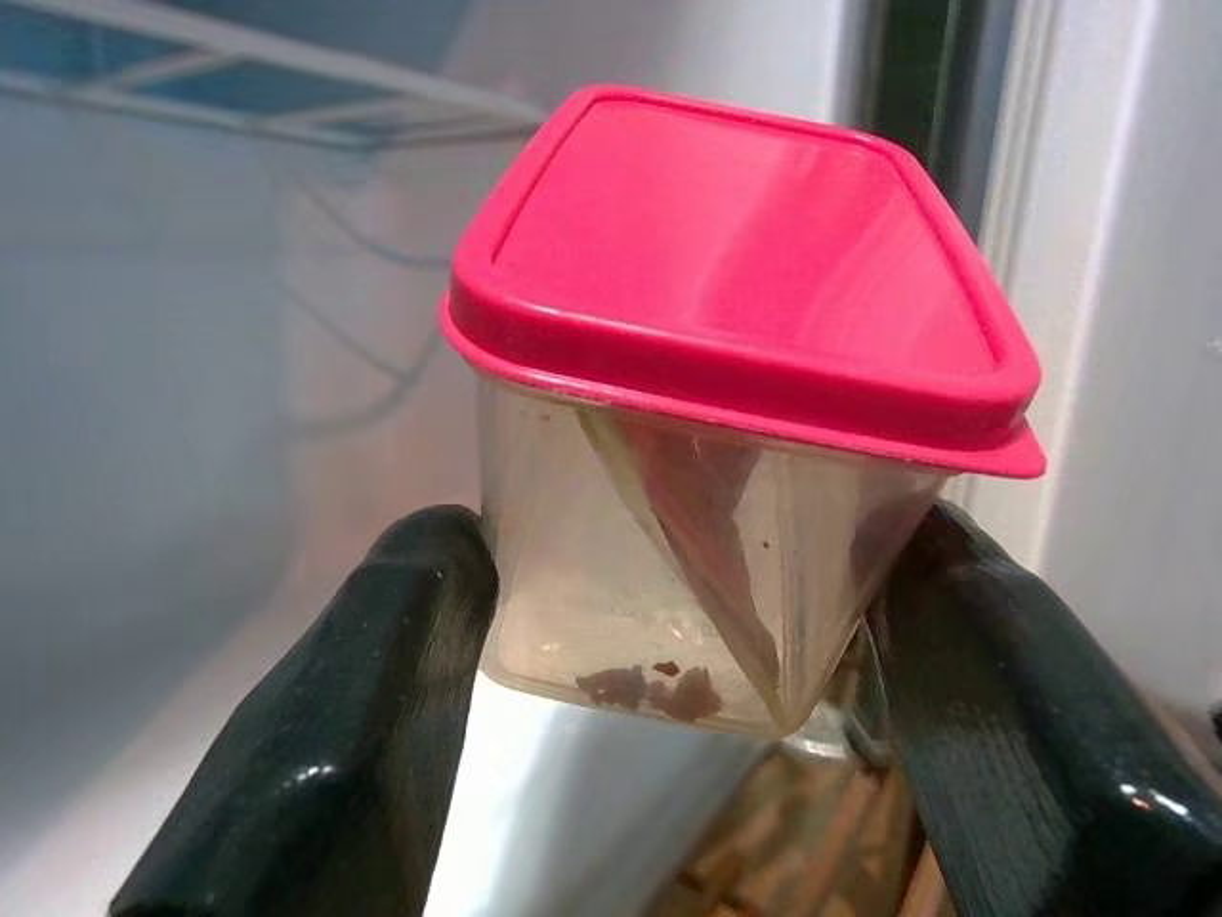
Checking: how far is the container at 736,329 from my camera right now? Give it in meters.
about 0.072 m

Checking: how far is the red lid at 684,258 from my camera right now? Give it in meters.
about 0.085 m

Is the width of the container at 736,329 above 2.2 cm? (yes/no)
yes

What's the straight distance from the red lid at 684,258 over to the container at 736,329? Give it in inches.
about 0.6 in

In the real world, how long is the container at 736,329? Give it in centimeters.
about 10.0 cm

